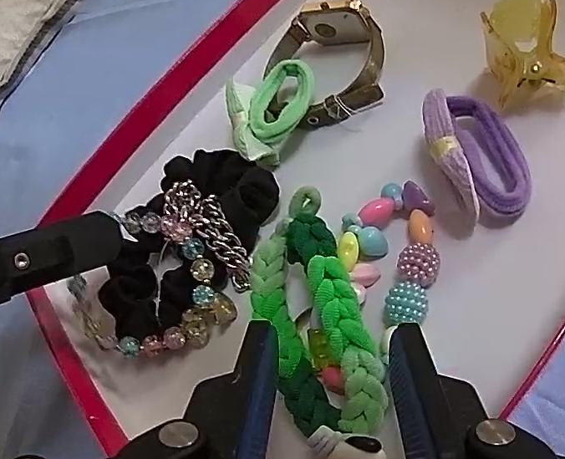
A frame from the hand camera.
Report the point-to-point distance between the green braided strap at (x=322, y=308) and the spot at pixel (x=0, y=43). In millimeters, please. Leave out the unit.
481
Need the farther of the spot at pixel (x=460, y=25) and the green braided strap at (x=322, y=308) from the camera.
spot at pixel (x=460, y=25)
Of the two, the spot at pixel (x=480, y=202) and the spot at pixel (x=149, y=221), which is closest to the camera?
spot at pixel (x=480, y=202)
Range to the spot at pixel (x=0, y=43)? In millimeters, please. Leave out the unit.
450
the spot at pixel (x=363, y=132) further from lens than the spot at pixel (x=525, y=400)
Yes.
